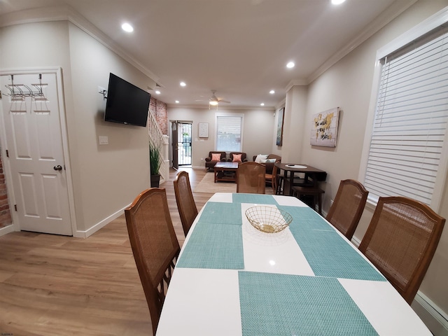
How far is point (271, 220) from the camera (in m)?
1.254
